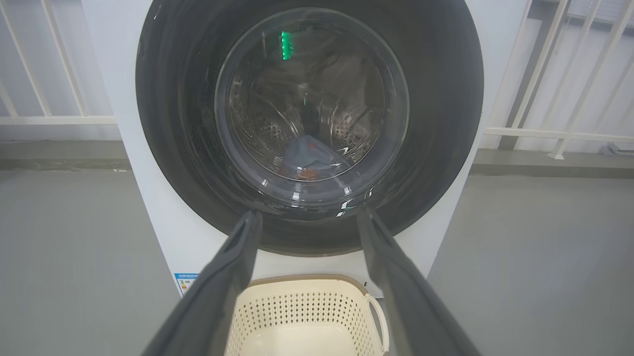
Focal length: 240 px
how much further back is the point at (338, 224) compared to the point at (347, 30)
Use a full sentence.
The extra depth of the point at (338, 224) over the point at (347, 30) is 0.103 m.
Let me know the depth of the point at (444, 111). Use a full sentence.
The point at (444, 111) is at a depth of 0.346 m.
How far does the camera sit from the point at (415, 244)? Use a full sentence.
The camera depth at the point at (415, 244) is 0.506 m.
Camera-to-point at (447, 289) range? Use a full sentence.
The distance from the camera to the point at (447, 289) is 0.628 m.
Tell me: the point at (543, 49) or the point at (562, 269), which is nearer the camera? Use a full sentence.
When the point at (543, 49) and the point at (562, 269) are compared by distance to the camera, the closer is the point at (562, 269).
